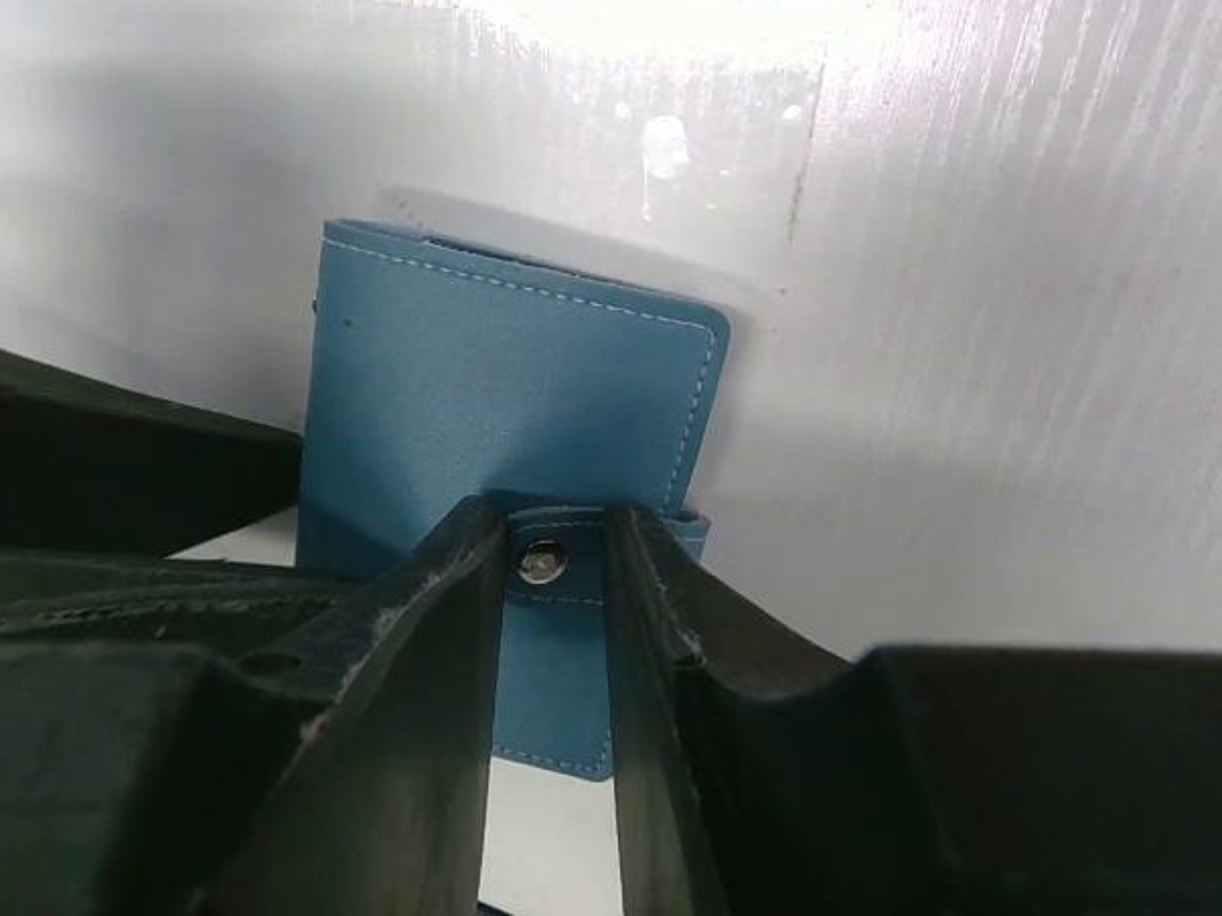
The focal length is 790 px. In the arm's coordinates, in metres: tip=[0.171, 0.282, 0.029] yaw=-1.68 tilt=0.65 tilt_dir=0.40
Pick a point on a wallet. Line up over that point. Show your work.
Wallet: pixel (540, 388)
Where the gripper would land: (563, 535)
Error right in the image ≈ -0.004 m
Error up in the image ≈ 0.029 m
Image right, in the arm's axes = (cos(yaw), sin(yaw)) = (cos(-1.68), sin(-1.68)) = (-0.109, -0.994)
Image up, in the arm's axes = (-sin(yaw), cos(yaw)) = (0.994, -0.109)
Move = error right × image right + error up × image up = -0.004 × (-0.109, -0.994) + 0.029 × (0.994, -0.109) = (0.029, 0.001) m
Target = tip + move = (0.171, 0.282) + (0.029, 0.001) = (0.200, 0.283) m
Length of the move = √(0.029² + 0.001²) = 0.029 m
Lined up before the move (within 0.02 m)? 0.029 ≥ 0.02, so no
